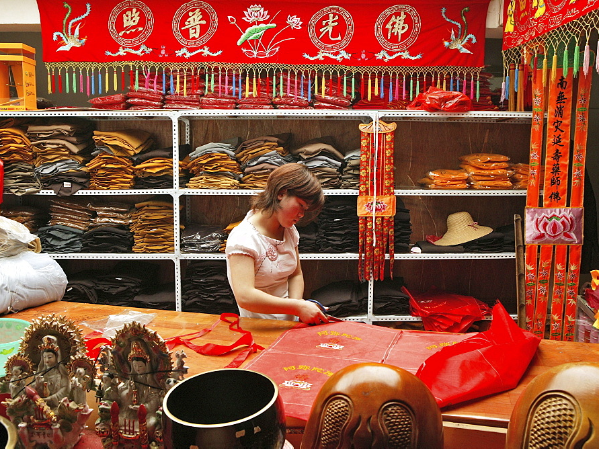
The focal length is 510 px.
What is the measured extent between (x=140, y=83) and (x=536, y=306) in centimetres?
322

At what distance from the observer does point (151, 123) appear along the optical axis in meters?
4.17

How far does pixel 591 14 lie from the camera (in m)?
2.38

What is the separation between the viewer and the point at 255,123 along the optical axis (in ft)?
13.7

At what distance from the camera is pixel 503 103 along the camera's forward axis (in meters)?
3.86

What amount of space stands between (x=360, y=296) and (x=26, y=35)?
11.7ft

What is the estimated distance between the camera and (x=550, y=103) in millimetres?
3311

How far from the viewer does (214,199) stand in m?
4.19

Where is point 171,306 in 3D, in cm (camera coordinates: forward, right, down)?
(374, -93, 60)

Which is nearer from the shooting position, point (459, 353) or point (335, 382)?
point (335, 382)

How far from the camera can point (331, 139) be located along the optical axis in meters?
3.98

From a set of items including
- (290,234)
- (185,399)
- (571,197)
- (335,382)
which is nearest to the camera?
(335,382)

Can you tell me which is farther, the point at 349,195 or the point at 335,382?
the point at 349,195

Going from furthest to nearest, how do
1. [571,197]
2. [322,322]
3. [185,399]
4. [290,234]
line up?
[571,197]
[290,234]
[322,322]
[185,399]

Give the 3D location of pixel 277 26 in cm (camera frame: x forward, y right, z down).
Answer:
(364, -16, -140)

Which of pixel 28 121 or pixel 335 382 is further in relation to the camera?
pixel 28 121

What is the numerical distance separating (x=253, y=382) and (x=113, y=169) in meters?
3.33

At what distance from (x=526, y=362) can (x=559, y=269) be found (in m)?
2.44

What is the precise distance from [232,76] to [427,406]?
140 inches

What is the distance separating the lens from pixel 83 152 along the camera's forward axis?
12.7 feet

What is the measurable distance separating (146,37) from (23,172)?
1321 mm

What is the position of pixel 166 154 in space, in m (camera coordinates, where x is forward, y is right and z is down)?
(3.75, -0.97, -0.51)

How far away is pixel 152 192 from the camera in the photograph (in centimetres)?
363
